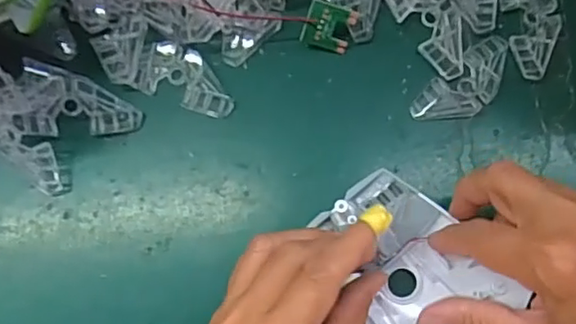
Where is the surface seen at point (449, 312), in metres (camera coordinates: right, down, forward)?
(0.076, 0.071, 0.260)

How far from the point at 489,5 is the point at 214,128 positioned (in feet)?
0.56

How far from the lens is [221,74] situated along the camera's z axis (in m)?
0.34

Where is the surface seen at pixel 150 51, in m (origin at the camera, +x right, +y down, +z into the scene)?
(-0.071, -0.057, 0.342)

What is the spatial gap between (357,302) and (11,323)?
186mm

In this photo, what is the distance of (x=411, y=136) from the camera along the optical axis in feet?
1.07

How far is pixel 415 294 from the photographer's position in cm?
30.4

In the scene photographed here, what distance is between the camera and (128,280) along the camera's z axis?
326mm

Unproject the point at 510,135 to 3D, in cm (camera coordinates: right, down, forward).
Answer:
(12.7, -1.6, 32.1)

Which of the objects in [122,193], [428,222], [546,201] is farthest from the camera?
[122,193]

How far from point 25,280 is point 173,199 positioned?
3.48 inches

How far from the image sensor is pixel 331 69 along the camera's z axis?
33.9cm

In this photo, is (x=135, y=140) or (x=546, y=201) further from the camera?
(x=135, y=140)

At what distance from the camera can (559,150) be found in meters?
0.32

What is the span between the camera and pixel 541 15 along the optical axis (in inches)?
12.88

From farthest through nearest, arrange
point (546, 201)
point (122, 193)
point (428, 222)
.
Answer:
point (122, 193), point (428, 222), point (546, 201)

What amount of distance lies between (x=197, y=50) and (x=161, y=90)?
0.098 feet

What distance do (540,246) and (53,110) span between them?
257 millimetres

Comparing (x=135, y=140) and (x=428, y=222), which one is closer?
(x=428, y=222)

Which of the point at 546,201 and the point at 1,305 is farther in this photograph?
the point at 1,305

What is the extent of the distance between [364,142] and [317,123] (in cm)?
2.9

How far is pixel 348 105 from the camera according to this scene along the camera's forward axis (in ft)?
1.10

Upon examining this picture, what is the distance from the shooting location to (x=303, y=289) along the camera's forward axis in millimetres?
248
